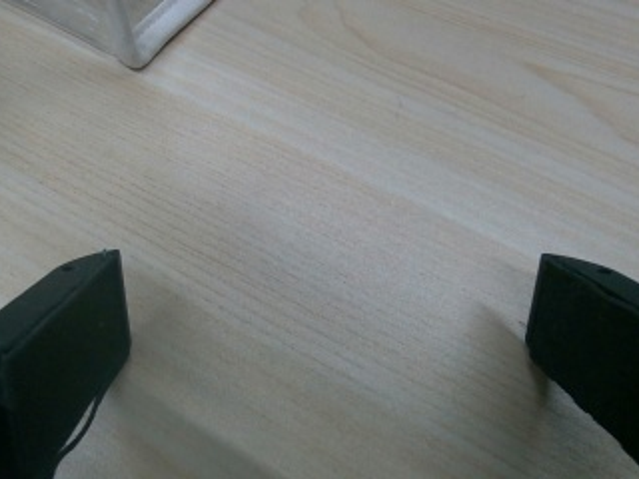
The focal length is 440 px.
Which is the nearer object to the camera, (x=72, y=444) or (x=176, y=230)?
(x=72, y=444)

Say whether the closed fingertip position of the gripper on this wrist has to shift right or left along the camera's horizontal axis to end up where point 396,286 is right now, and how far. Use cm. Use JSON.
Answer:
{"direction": "right", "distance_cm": 1.8}

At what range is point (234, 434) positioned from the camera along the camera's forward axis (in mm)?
88

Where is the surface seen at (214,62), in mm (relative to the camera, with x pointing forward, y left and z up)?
(139, 34, 57)

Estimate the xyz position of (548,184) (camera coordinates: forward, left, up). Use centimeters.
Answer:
(12.5, -6.3, 1.5)

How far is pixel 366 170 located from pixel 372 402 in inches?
2.41

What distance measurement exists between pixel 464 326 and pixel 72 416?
8.2 cm

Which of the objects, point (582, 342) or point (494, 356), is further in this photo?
point (494, 356)

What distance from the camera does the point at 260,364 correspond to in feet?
0.313

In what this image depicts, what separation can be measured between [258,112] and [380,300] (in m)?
0.067

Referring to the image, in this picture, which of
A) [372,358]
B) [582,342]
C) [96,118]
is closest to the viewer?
[582,342]

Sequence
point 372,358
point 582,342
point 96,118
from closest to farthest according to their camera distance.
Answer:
point 582,342
point 372,358
point 96,118

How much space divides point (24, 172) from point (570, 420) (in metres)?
0.147

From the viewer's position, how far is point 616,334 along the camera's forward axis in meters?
0.069

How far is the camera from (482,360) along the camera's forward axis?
0.100 m

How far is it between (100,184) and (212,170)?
3.0cm

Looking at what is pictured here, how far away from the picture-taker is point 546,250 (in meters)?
0.115

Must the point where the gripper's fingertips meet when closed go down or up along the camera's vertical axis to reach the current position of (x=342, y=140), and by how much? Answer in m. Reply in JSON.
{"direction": "up", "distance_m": 0.035}

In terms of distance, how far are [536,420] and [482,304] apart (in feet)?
0.087

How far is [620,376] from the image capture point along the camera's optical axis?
0.226ft

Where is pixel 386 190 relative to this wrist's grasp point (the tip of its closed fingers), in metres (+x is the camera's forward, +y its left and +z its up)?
(0.007, -0.017, 0.020)

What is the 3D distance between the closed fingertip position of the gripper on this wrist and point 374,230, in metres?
0.016

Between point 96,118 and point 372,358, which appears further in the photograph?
point 96,118

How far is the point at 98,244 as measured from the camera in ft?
0.346

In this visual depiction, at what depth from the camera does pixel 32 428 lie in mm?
55

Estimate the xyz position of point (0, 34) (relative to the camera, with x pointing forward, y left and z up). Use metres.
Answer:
(0.138, 0.108, 0.069)

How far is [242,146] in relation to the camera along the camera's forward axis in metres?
0.123
